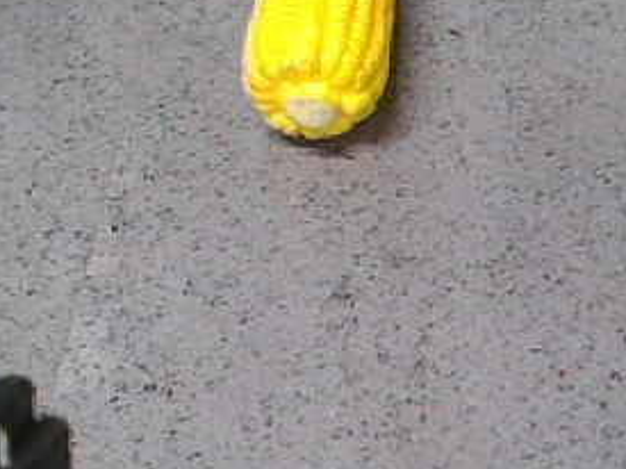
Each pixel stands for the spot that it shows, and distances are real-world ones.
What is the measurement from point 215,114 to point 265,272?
79 millimetres

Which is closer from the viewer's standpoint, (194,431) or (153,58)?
(194,431)

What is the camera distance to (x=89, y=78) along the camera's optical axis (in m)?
0.438

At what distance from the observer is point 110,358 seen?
1.149 feet

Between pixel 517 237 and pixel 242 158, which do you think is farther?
pixel 242 158

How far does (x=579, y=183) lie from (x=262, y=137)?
11.4cm

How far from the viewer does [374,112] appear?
1.349 ft

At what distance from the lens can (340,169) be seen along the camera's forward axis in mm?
394

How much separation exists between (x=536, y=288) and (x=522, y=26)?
131mm

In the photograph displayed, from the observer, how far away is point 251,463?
32.2 cm

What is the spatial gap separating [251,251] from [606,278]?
0.115m

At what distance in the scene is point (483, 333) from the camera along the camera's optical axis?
34.2cm

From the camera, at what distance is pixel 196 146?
408 mm

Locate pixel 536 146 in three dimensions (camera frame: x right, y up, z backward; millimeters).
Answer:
(79, 31, -392)

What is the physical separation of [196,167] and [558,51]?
145 mm

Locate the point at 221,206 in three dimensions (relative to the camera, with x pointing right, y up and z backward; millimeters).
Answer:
(-31, 10, -388)

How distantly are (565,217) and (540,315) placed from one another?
4.2 centimetres

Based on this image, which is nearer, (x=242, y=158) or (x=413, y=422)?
(x=413, y=422)

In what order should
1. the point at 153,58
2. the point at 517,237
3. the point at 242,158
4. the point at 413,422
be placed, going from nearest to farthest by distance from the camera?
the point at 413,422 < the point at 517,237 < the point at 242,158 < the point at 153,58

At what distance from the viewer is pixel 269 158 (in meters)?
0.400

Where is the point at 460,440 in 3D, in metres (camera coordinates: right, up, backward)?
(0.042, -0.058, -0.320)

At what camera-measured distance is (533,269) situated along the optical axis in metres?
0.356

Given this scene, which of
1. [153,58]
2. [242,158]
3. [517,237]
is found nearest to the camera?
[517,237]
